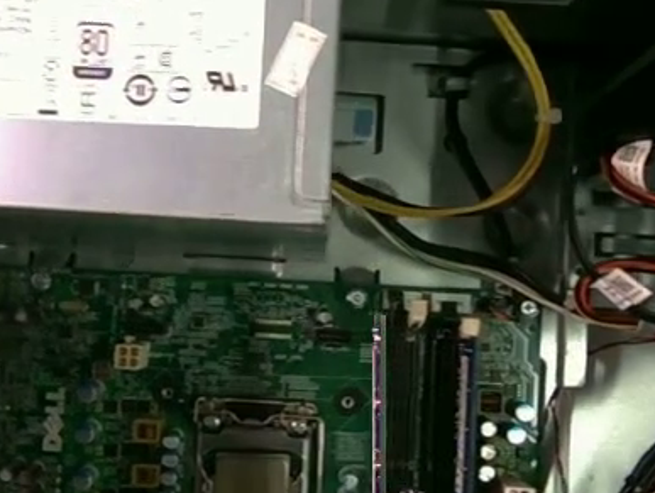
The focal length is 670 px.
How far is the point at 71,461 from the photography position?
0.908 ft

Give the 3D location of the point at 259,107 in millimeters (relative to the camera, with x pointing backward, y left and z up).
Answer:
(-145, 14, 30)

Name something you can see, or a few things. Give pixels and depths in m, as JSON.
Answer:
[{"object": "processor socket", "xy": [253, 490], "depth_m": 0.271}]

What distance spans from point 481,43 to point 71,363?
22.3cm

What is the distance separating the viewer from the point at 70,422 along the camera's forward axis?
279 millimetres

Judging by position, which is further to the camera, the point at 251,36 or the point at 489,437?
the point at 489,437

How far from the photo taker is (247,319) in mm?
283

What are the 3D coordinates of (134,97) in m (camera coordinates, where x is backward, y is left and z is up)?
(-0.145, 0.041, 0.032)

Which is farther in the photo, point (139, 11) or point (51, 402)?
point (51, 402)

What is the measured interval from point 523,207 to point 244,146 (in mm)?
187

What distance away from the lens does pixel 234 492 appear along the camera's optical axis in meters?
0.271

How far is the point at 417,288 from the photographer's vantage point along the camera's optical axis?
28.7 cm

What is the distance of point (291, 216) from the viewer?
143 mm

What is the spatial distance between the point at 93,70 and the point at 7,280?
0.558 ft

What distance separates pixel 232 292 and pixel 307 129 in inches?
5.95

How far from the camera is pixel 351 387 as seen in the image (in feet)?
0.922

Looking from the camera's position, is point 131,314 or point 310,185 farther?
point 131,314

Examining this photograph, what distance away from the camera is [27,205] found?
0.144m
